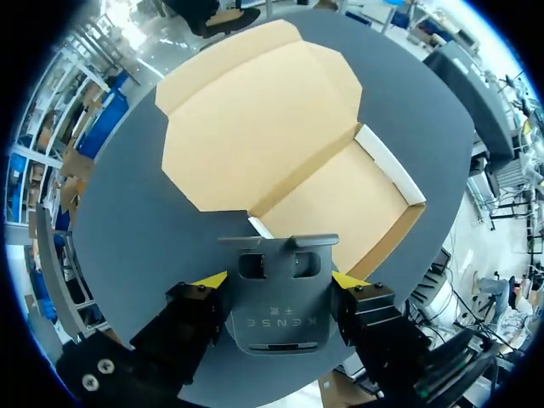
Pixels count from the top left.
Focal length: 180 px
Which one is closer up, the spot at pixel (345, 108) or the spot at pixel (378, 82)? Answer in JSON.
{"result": "spot at pixel (345, 108)"}
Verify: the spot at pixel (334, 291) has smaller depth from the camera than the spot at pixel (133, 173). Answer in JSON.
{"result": true}
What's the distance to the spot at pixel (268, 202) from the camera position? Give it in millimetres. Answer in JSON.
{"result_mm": 221}
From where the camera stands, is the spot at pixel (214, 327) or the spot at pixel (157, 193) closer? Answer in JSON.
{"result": "spot at pixel (214, 327)"}
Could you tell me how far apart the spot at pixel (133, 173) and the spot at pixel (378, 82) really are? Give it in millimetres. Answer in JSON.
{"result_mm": 540}
